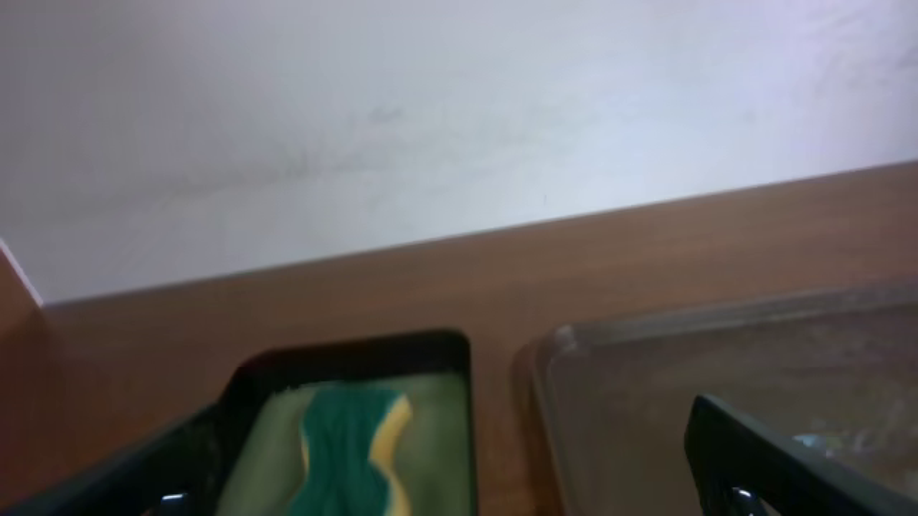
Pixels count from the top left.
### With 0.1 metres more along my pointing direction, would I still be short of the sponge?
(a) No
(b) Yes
(b)

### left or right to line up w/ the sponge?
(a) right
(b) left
(b)

